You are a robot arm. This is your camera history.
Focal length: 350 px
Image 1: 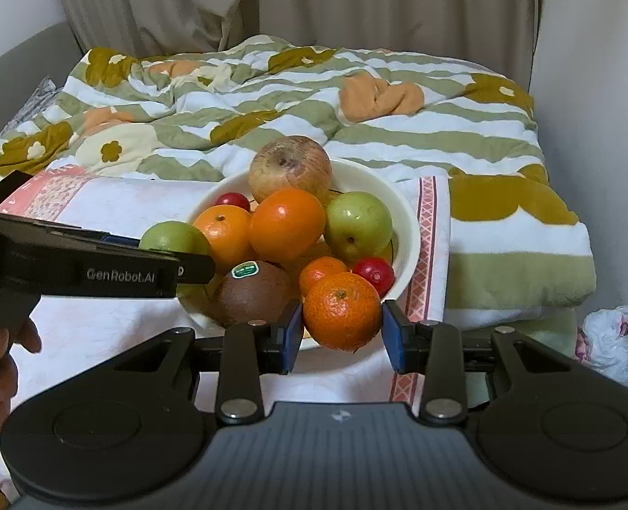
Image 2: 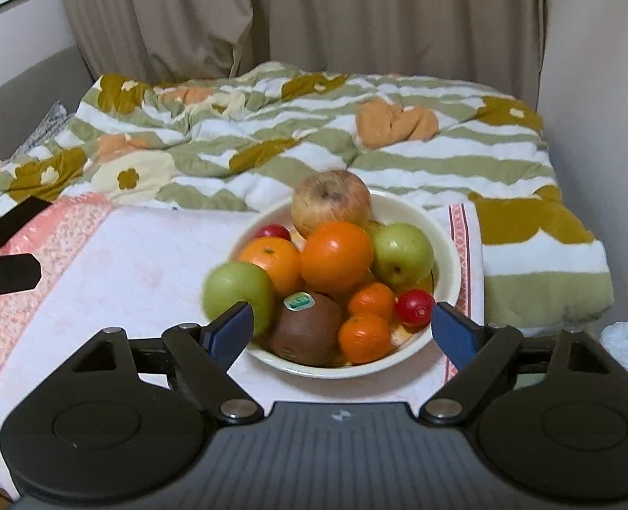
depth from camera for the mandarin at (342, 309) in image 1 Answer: Roughly 124 mm.
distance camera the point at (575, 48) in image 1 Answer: Maybe 599 mm.
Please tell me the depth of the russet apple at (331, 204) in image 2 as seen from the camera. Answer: Its depth is about 287 mm.
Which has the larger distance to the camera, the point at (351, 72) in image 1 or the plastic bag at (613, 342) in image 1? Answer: I'd go with the point at (351, 72) in image 1.
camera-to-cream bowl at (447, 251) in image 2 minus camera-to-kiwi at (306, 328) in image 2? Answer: by 45 mm
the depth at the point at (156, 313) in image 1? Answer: Close to 276 mm.
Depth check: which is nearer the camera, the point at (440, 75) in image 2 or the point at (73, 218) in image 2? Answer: the point at (73, 218) in image 2
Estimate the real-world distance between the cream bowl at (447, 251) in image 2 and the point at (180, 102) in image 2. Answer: About 1106 mm, straight-line.
